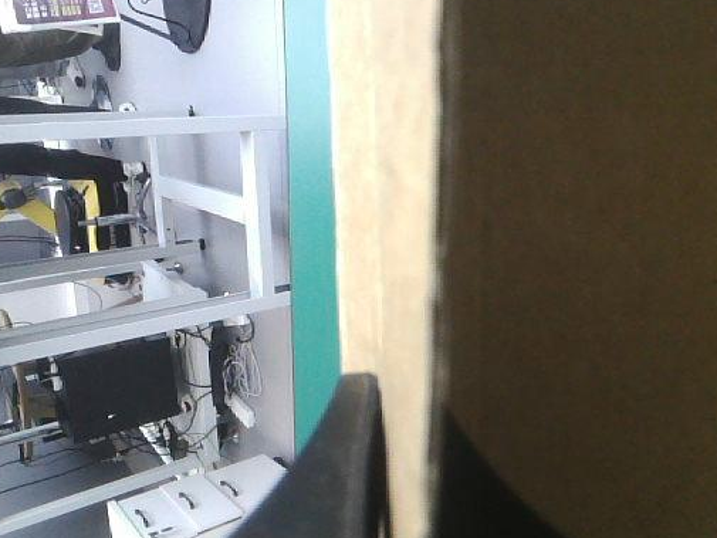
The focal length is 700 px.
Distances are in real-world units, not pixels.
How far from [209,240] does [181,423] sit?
761 millimetres

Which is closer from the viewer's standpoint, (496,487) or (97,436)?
(496,487)

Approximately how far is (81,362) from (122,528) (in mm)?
590

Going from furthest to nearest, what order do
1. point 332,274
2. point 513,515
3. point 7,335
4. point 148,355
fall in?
point 148,355, point 7,335, point 332,274, point 513,515

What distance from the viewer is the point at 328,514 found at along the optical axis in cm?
7.7

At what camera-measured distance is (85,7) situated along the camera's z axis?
7.460ft

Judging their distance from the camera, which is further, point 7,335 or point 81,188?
point 81,188

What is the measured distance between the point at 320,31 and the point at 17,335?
5.562ft

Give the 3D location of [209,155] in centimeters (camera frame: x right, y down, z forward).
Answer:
(-53.6, -41.0, 253.2)

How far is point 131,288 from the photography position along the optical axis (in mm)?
3209

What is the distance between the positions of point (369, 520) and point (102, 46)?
3764 mm

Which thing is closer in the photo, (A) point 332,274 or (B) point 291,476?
(B) point 291,476

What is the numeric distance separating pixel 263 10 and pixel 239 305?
87.9 centimetres

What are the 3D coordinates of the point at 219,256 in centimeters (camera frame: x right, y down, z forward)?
(-51.8, -4.9, 263.7)

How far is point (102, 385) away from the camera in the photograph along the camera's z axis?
2.51 meters

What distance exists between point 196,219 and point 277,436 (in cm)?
89.6

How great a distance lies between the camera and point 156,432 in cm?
303.7

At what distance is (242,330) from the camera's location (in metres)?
2.63

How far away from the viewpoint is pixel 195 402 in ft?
9.22

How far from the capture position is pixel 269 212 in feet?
6.80

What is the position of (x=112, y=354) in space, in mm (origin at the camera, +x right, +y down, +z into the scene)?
(-858, 297, 2516)

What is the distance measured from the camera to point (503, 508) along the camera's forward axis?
77 mm

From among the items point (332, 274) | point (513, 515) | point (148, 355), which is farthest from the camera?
point (148, 355)
